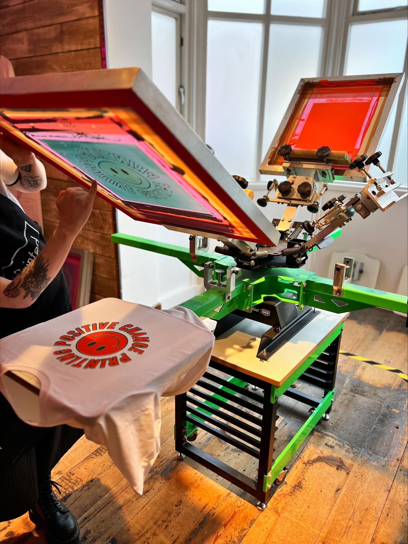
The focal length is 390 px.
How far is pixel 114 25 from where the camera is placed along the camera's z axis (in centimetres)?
239

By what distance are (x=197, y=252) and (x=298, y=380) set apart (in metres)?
1.04

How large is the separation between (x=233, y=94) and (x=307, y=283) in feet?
8.00

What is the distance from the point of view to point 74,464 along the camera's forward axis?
74.9 inches

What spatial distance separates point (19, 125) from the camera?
100cm

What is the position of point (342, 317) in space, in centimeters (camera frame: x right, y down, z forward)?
(68, 22, 192)

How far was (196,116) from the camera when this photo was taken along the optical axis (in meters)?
3.35

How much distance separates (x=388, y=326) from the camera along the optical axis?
337 centimetres

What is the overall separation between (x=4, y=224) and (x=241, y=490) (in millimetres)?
1486

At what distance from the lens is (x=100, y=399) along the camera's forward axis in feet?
2.68

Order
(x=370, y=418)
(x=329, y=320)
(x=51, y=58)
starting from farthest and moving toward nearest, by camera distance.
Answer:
(x=51, y=58), (x=370, y=418), (x=329, y=320)

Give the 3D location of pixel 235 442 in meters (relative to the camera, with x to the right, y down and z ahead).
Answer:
(0.13, 0.73, 1.69)

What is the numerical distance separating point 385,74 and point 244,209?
1294 millimetres

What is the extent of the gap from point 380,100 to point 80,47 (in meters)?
1.84

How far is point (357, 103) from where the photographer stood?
1.79 meters

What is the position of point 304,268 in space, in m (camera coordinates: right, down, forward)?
(1.03, -0.04, 4.07)

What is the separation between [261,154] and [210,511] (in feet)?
9.60

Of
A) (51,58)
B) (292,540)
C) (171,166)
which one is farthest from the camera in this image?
(51,58)

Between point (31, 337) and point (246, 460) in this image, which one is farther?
point (246, 460)

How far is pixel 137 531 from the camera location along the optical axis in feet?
5.16

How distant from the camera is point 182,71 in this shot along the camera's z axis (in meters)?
3.19

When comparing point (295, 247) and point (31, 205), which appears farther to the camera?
point (31, 205)

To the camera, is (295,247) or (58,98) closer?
(58,98)
